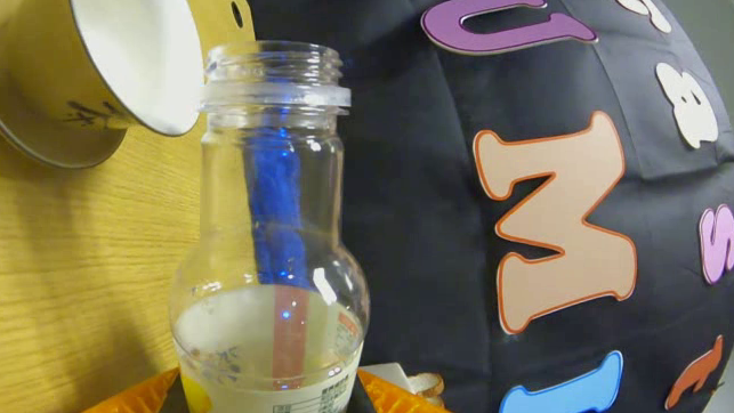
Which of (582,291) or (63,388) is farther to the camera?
(582,291)

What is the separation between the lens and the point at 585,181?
0.58 meters

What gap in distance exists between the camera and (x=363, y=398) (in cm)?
11.2

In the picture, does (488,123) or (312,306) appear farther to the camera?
(488,123)

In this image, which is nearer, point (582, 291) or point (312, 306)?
point (312, 306)

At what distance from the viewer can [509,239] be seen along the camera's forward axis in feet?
1.88

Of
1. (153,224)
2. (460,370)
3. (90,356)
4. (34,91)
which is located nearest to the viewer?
(34,91)

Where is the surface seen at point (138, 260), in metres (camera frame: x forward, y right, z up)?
(0.167, -0.122, -0.034)

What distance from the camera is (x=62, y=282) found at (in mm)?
105

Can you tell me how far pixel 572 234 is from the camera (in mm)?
568

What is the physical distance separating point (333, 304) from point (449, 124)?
56.4 cm

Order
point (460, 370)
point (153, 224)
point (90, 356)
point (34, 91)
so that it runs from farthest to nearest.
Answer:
1. point (460, 370)
2. point (153, 224)
3. point (90, 356)
4. point (34, 91)

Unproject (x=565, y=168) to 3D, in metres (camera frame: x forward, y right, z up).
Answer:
(0.580, 0.362, 0.077)

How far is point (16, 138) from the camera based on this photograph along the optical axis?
7.3 centimetres

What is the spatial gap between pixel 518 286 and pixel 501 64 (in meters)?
0.45

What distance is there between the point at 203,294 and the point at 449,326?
21.61 inches

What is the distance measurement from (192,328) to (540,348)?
643mm

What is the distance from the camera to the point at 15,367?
66 millimetres

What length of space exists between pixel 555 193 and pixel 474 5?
0.44 meters

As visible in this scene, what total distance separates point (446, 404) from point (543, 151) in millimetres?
519

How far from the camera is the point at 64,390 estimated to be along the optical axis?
0.09m

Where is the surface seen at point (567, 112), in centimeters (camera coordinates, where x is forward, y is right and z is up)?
(59.4, 39.4, 19.7)

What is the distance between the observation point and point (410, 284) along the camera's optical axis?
57.3 cm
